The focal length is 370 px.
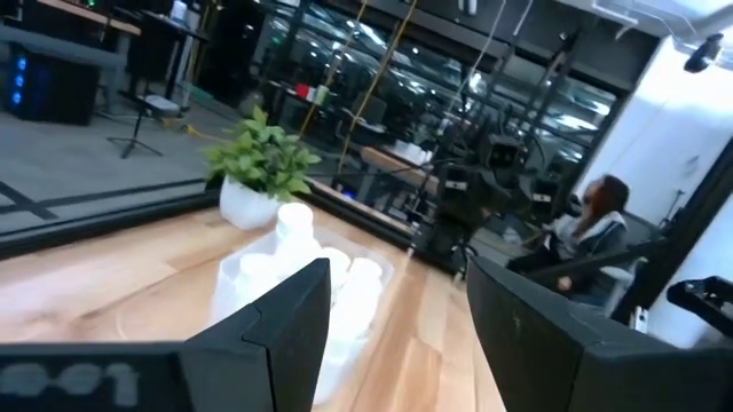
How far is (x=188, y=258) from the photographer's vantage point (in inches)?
17.02

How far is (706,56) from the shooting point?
2782 millimetres

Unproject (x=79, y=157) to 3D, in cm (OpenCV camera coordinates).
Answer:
(-194.1, -35.1, 246.1)

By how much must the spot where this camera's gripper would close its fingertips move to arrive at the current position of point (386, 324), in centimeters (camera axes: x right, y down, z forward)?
(1.2, 12.9, 36.9)

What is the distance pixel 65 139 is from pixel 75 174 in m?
0.621

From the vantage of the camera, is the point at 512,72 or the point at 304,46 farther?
the point at 304,46

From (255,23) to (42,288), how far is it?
480.8 cm

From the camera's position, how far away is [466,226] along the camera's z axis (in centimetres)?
72.7

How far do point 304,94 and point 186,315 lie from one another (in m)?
4.219

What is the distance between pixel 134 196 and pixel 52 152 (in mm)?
648

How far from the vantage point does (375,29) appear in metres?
3.881

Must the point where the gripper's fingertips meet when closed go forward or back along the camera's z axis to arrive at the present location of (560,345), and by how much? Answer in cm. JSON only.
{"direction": "back", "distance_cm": 4.7}

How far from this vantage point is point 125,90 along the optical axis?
347.6 centimetres

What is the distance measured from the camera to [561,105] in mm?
3358

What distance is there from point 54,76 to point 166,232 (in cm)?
316.1

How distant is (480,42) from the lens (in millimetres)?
3507

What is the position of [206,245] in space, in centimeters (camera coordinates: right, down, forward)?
(-20.9, 4.6, 47.6)

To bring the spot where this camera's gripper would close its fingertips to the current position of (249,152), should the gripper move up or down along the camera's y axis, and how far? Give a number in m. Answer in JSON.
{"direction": "up", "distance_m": 0.095}

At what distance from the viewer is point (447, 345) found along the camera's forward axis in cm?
49.3

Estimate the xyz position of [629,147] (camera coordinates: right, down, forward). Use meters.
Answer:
(2.241, -0.540, 3.165)

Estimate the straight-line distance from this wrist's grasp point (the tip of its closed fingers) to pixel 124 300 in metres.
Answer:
0.327

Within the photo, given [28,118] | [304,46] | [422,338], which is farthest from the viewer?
[304,46]

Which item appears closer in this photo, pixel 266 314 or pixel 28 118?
pixel 266 314

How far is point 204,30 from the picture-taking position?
13.964ft

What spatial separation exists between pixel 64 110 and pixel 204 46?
7.038 ft

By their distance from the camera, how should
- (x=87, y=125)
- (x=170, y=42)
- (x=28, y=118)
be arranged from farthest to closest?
(x=170, y=42), (x=87, y=125), (x=28, y=118)

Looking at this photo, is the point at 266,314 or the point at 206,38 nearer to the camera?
the point at 266,314
